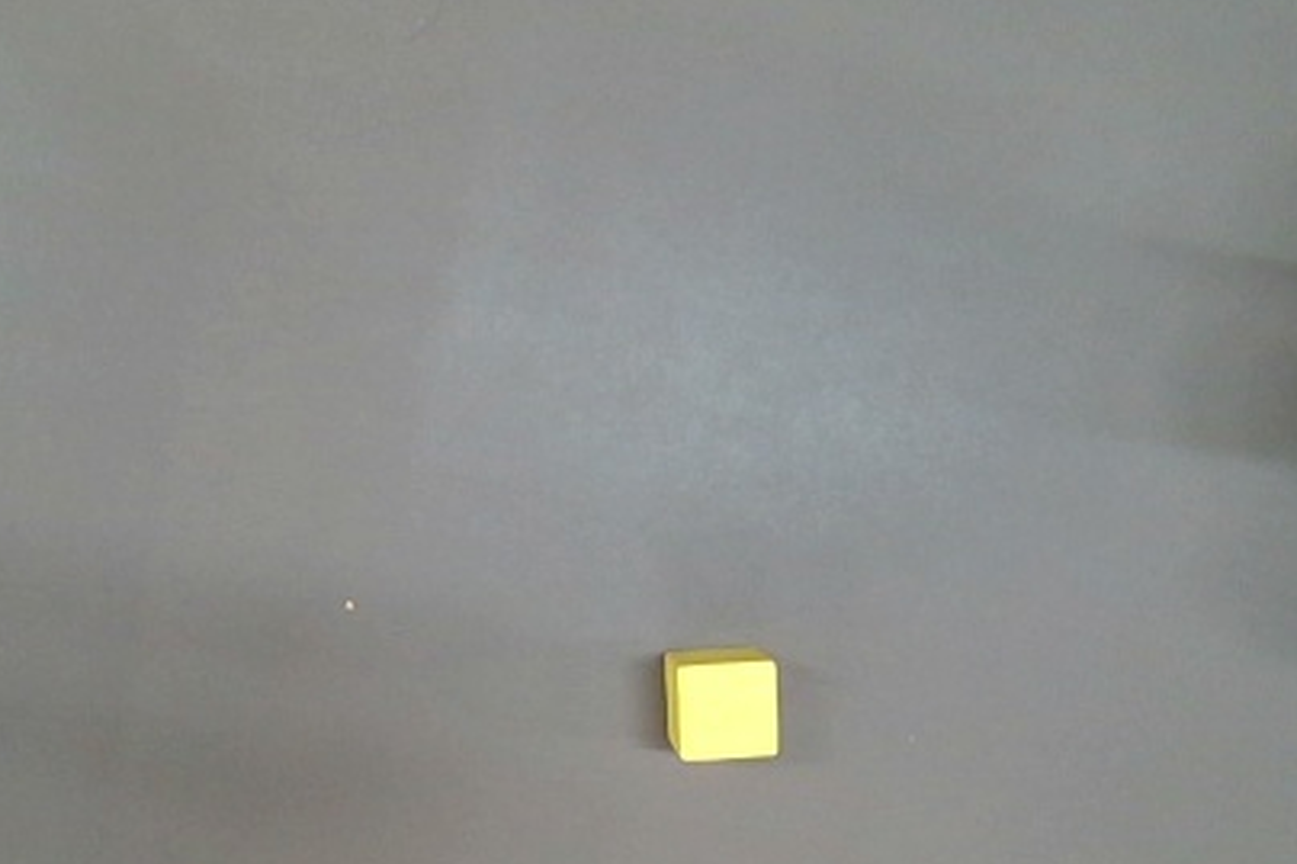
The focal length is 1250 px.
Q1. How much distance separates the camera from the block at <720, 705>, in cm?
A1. 62.4 centimeters

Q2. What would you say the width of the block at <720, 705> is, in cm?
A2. 5.8 centimeters

